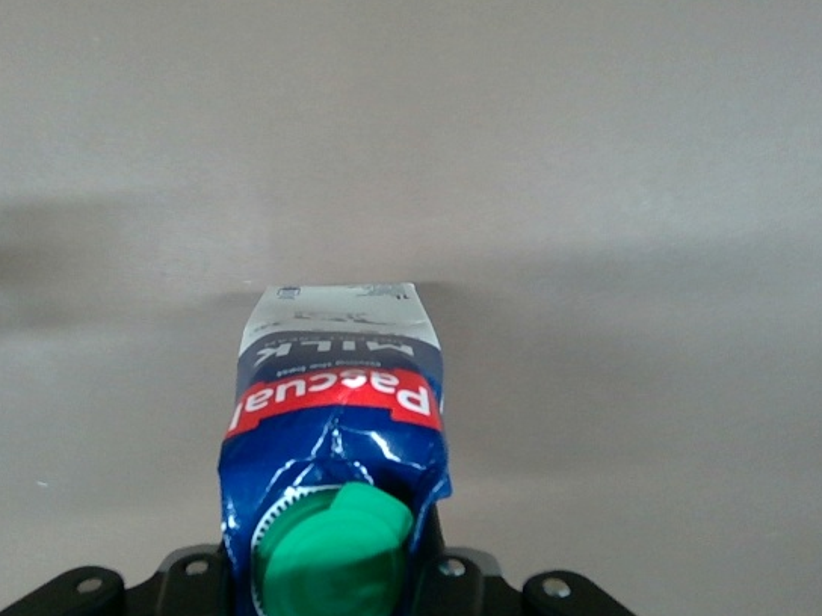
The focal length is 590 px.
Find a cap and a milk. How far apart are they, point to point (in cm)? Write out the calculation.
Cap: at (330, 571), depth ≈ 11.2 cm
Milk: at (333, 406), depth ≈ 12.2 cm
Offset across the image ≈ 3.0 cm
Depth offset = 12.2 - 11.2 = 1.0 cm
Total distance = sqrt(offset across the image^2 + depth offset^2) = sqrt(3.0^2 + 1.0^2) = 3.2 cm
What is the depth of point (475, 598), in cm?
10.7
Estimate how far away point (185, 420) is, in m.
0.35
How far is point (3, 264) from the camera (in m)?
0.34
